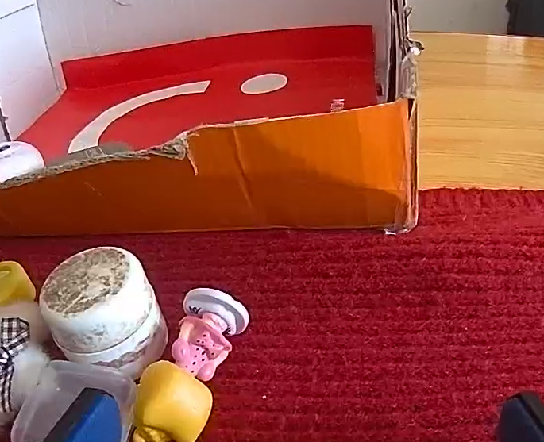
depth of the box at (232, 195):
17.7cm
camera-to-point at (322, 54) distance:
34.4cm
the point at (244, 135) depth value:
15.2cm
depth to the point at (70, 171):
16.1cm
the point at (497, 256) or the point at (11, 423) in front:
The point at (11, 423)
the point at (342, 164) depth estimate:
16.4cm
distance camera to the point at (182, 194):
17.6cm
